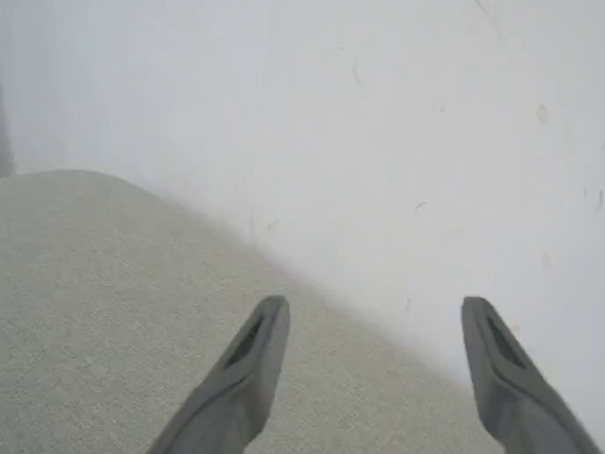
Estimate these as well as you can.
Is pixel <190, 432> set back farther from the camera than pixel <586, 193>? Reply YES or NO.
NO
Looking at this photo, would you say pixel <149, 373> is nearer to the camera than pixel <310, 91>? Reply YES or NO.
YES
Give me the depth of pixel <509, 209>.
Somewhere near 41.0 centimeters.
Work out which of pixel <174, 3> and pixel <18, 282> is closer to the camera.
It's pixel <18, 282>.
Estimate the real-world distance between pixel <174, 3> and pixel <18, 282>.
roughly 41.6 centimeters
